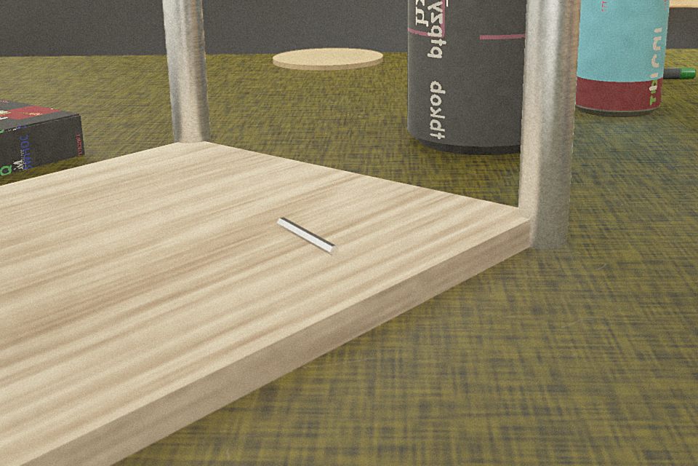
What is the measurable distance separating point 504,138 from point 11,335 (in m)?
0.290

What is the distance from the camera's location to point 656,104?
0.578 m

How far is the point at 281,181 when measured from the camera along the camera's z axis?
41.6cm

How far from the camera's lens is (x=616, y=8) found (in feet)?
1.816

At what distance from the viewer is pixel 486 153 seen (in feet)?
1.626

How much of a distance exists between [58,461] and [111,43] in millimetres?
3401

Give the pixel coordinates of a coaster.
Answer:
[328, 59]

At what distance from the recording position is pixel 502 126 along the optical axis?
0.486 metres

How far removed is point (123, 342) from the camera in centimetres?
26.5

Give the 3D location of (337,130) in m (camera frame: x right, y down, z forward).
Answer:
(-0.007, -0.060, 0.557)

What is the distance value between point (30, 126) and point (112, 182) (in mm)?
92

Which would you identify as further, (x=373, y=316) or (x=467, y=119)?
(x=467, y=119)

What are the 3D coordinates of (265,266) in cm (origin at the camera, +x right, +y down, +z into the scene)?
(-2.8, 1.1, 31.9)

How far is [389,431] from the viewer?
24.0 cm

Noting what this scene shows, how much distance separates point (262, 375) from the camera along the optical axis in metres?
0.262

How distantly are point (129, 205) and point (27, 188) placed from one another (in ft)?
0.190

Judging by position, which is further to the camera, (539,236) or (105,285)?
(539,236)

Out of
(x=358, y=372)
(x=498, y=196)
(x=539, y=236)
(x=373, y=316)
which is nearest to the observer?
(x=358, y=372)
